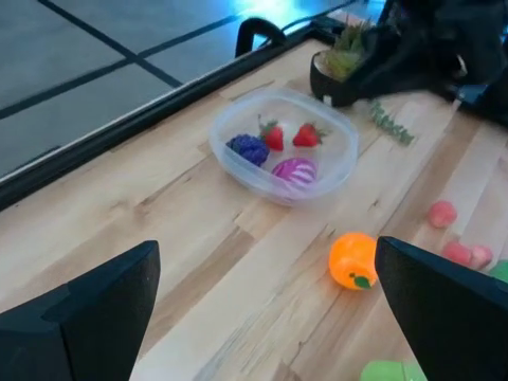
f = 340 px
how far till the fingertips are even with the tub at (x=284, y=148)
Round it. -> 0.37 m
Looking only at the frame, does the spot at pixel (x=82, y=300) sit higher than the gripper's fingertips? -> no
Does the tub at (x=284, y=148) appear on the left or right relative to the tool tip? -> right
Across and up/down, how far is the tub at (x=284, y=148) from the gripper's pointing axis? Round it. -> right by 0.06 m; down by 0.05 m
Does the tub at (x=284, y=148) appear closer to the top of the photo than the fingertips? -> yes
